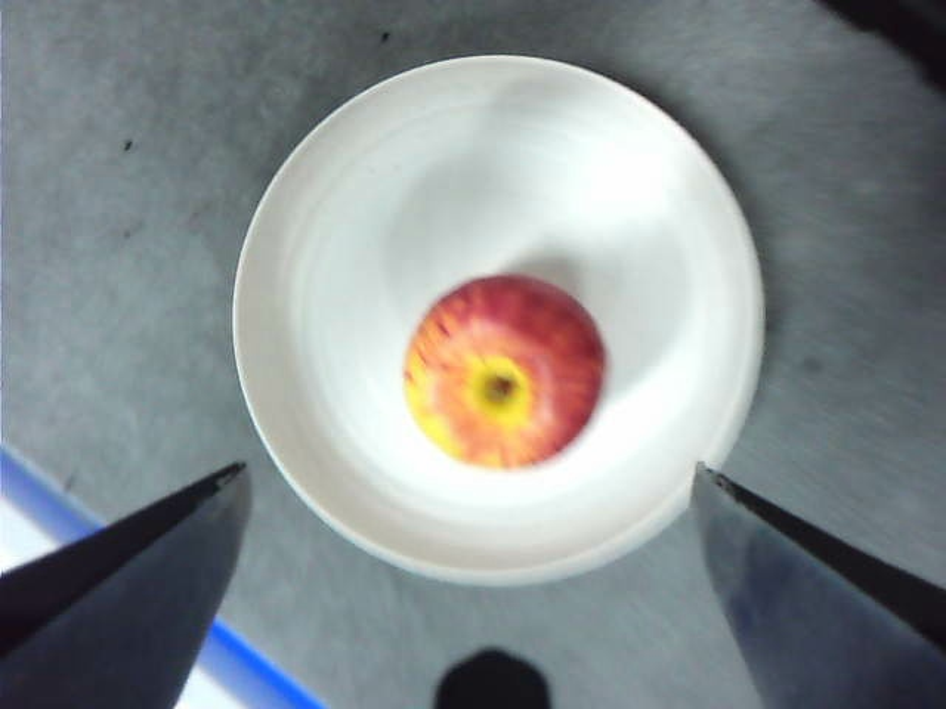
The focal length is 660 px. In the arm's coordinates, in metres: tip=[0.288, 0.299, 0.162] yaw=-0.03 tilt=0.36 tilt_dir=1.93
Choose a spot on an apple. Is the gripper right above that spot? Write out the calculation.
Apple: pixel (504, 362)
Going straight down, the gripper lands at: (518, 422)
Gap right in the image ≈ -0.004 m
Gap up in the image ≈ 0.020 m
Image right, in the arm's axes = (cos(yaw), sin(yaw)) = (cos(-0.03), sin(-0.03)) = (1.000, -0.030)
Image up, in the arm's axes = (-sin(yaw), cos(yaw)) = (0.030, 1.000)
Move = gap right × image right + gap up × image up = -0.004 × (1.000, -0.030) + 0.020 × (0.030, 1.000) = (-0.003, 0.020) m
Target = tip + move = (0.288, 0.299) + (-0.003, 0.020) = (0.285, 0.319) m
Length of the move = √((-0.003)² + 0.020²) = 0.02022 m
Lined up (within 0.02 m)? 0.02022 ≥ 0.02, so no
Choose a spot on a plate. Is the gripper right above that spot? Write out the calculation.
Plate: pixel (467, 169)
Going straight down, the gripper lands at: (518, 422)
Gap right in the image ≈ -0.026 m
Gap up in the image ≈ 0.094 m
Image right, in the arm's axes = (cos(yaw), sin(yaw)) = (cos(-0.03), sin(-0.03)) = (1.000, -0.030)
Image up, in the arm's axes = (-sin(yaw), cos(yaw)) = (0.030, 1.000)
Move = gap right × image right + gap up × image up = -0.026 × (1.000, -0.030) + 0.094 × (0.030, 1.000) = (-0.023, 0.095) m
Target = tip + move = (0.288, 0.299) + (-0.023, 0.095) = (0.265, 0.394) m
Length of the move = √((-0.023)² + 0.095²) = 0.098 m
Lined up (within 0.02 m)? 0.098 ≥ 0.02, so no
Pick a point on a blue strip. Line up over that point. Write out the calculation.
Blue strip: pixel (252, 678)
Going straight down, the gripper lands at: (518, 422)
Gap right in the image ≈ -0.128 m
Gap up in the image ≈ -0.134 m
Image right, in the arm's axes = (cos(yaw), sin(yaw)) = (cos(-0.03), sin(-0.03)) = (1.000, -0.030)
Image up, in the arm's axes = (-sin(yaw), cos(yaw)) = (0.030, 1.000)
Move = gap right × image right + gap up × image up = -0.128 × (1.000, -0.030) + (-0.134) × (0.030, 1.000) = (-0.132, -0.130) m
Target = tip + move = (0.288, 0.299) + (-0.132, -0.130) = (0.156, 0.169) m
Length of the move = √((-0.132)² + (-0.130)²) = 0.185 m
Lined up already (within 0.02 m)? 0.185 ≥ 0.02, so no
